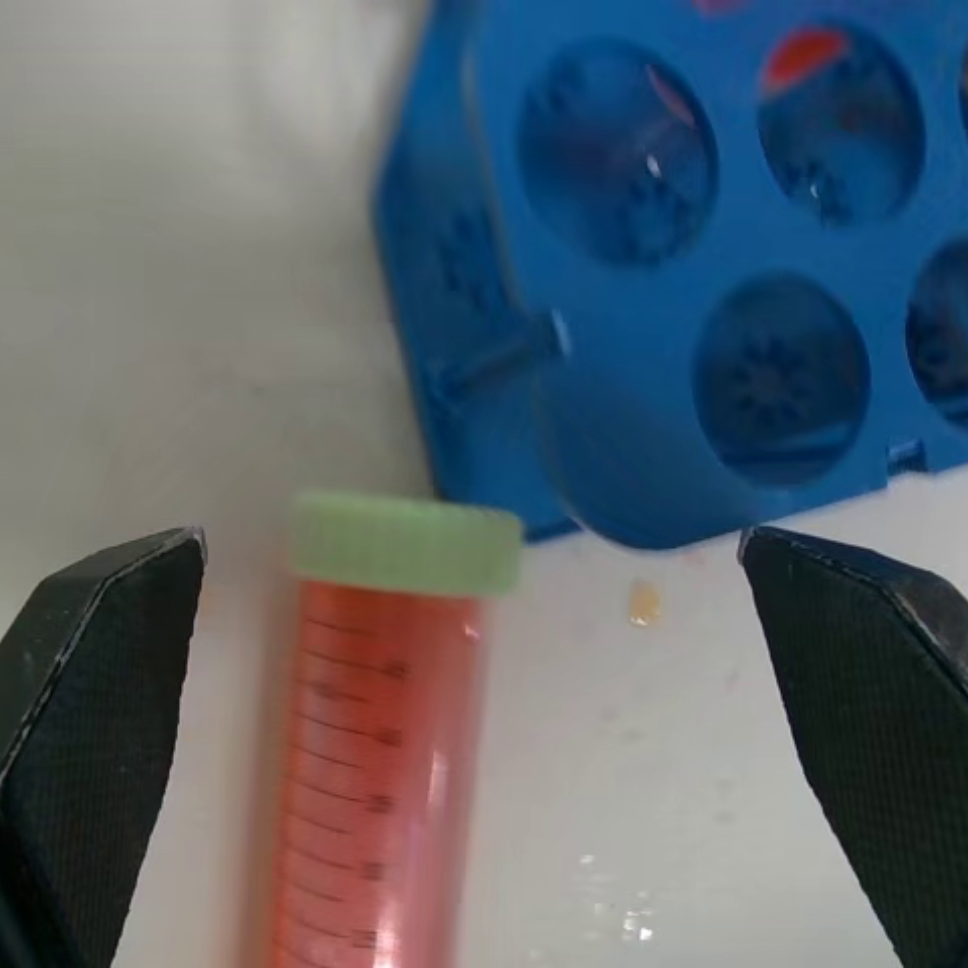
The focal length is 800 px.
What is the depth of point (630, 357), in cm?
10.3
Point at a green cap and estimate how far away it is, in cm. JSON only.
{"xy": [353, 539], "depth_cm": 11.6}
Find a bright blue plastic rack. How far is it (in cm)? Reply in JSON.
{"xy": [712, 251], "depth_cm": 10.6}
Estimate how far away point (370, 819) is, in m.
0.118
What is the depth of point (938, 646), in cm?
6.8
